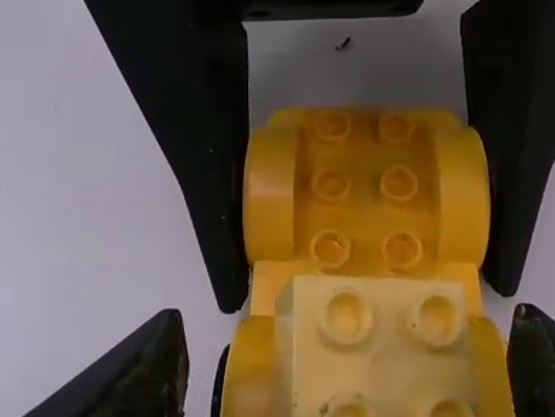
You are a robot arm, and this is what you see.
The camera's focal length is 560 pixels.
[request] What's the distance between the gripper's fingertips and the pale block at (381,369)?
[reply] Approx. 0.3 in
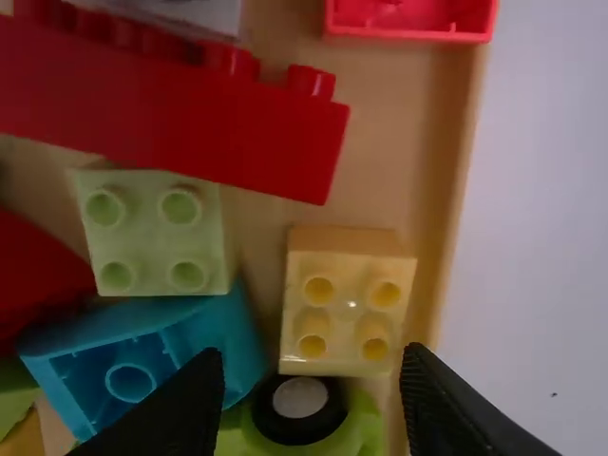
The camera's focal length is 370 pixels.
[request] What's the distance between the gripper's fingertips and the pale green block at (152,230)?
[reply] Approx. 2.0 in
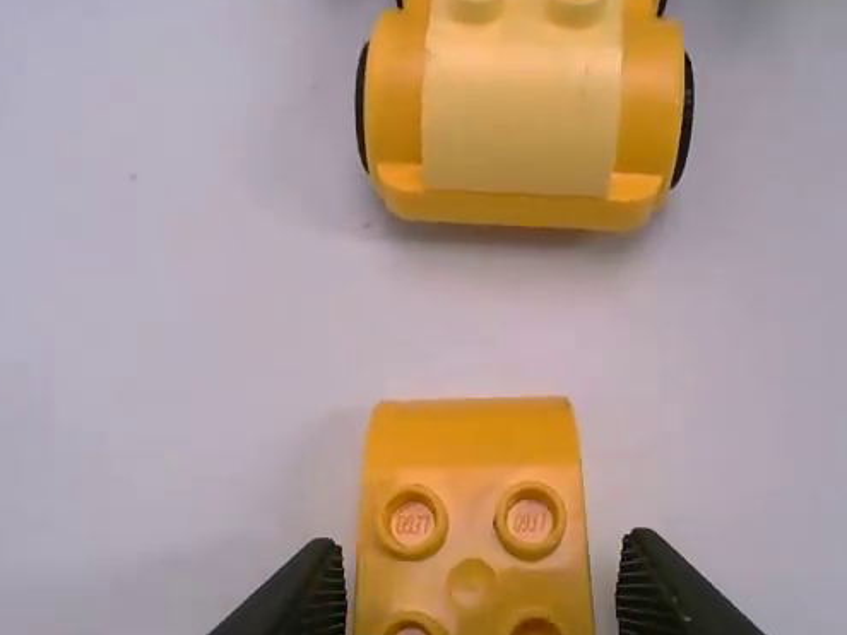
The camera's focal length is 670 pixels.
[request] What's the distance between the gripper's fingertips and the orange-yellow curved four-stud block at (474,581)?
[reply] Approx. 0.3 in
